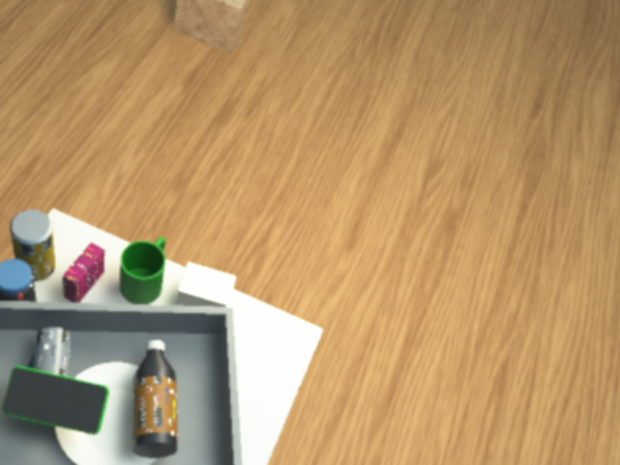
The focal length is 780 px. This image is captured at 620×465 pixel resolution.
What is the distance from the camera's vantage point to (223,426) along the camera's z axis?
119.3cm

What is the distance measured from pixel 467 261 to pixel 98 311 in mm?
1679

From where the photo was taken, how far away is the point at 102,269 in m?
1.283

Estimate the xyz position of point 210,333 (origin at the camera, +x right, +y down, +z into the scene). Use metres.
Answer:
(-0.167, 0.168, 1.277)

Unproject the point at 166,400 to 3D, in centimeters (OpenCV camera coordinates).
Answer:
(-21.1, 24.7, 111.5)

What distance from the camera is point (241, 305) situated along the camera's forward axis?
1.329 meters

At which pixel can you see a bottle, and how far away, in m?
[154, 405], 1.103 m

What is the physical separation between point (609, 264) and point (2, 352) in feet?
7.162

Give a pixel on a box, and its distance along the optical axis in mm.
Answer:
(205,287), 1265 mm

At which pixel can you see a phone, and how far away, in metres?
[56,400], 1.073 metres

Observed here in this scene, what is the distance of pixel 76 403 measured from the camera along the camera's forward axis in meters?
1.072

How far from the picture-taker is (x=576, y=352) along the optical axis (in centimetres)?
252.3

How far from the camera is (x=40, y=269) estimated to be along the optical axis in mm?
1232

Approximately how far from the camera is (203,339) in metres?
1.271

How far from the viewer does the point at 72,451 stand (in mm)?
1101
